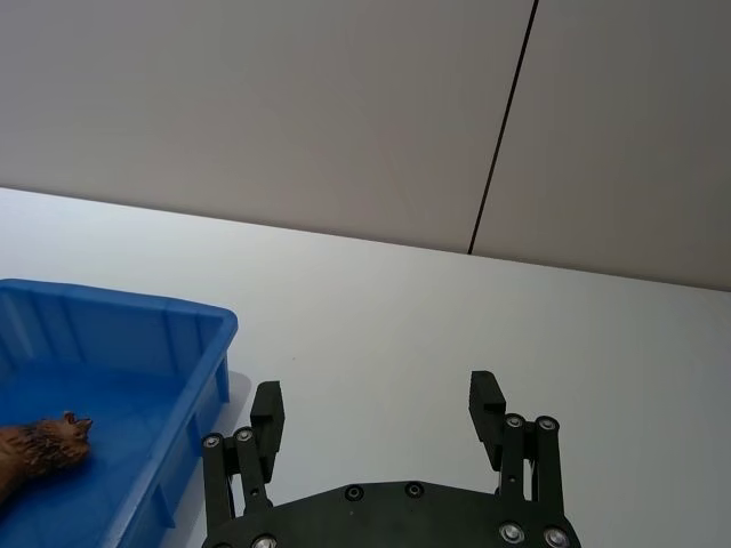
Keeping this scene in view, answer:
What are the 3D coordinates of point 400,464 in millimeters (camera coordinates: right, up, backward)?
(26, -133, -315)

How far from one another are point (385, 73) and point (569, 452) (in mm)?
384

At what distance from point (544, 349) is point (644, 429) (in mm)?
102

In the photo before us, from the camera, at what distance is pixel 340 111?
484 mm

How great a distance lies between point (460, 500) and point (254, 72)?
1.546 ft

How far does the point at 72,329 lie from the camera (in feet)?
1.079

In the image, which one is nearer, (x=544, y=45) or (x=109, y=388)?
(x=109, y=388)

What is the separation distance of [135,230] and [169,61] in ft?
0.629

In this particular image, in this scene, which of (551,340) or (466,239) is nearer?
(551,340)

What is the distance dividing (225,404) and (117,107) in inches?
14.93

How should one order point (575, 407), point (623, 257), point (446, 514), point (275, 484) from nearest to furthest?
point (446, 514), point (275, 484), point (575, 407), point (623, 257)

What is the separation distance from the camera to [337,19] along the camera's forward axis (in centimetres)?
43.6

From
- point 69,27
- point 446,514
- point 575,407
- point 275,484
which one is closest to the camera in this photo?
point 446,514

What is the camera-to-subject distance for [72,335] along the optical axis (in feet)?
1.091

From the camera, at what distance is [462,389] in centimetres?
37.7

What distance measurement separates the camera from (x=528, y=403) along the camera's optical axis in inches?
14.64

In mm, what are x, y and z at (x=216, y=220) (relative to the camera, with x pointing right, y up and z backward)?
(-182, 67, -559)

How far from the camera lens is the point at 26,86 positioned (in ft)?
1.664

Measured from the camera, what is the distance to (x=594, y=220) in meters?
0.520

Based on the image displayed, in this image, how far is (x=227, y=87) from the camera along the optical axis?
0.483 metres

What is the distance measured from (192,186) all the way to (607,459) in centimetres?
51.5

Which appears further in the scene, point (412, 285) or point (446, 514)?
point (412, 285)

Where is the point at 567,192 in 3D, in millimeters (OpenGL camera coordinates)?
(230, 93, -505)
